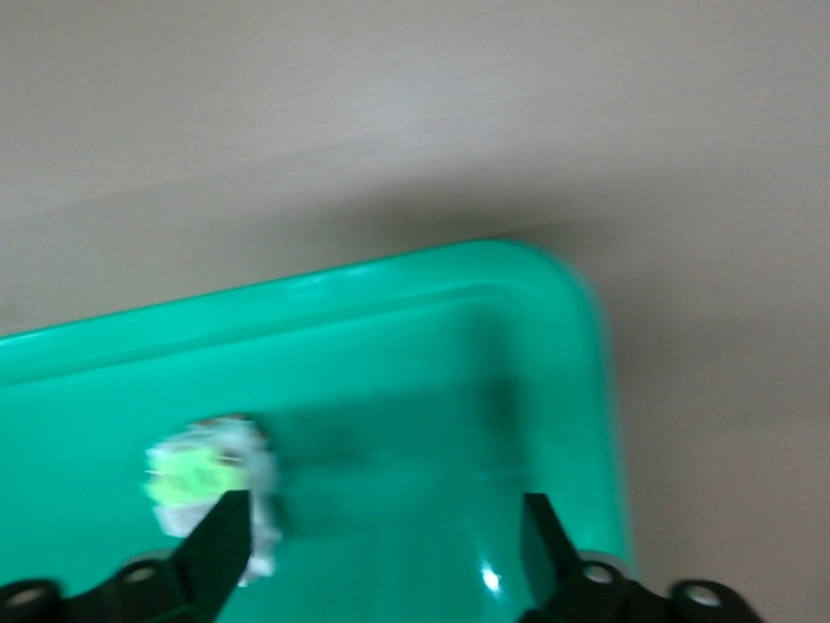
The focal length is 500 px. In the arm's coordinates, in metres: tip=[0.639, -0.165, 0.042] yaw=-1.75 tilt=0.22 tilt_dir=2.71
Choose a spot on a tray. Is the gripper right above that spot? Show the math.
Tray: at (428, 391)
Where the gripper would land: (400, 431)
Gap right in the picture ≈ 0.012 m
Gap up in the picture ≈ 0.018 m
Picture right, in the arm's axes = (cos(yaw), sin(yaw)) = (cos(-1.75), sin(-1.75)) = (-0.178, -0.984)
Picture up, in the arm's axes = (-sin(yaw), cos(yaw)) = (0.984, -0.178)
Move = gap right · picture right + gap up · picture up = 0.012 · (-0.178, -0.984) + 0.018 · (0.984, -0.178) = (0.016, -0.015) m
New position = tip + move = (0.639, -0.165) + (0.016, -0.015) = (0.655, -0.180) m
Distance to move = √(0.016² + (-0.015)²) = 0.022 m
Lined up (within 0.02 m)? 0.022 ≥ 0.02, so no
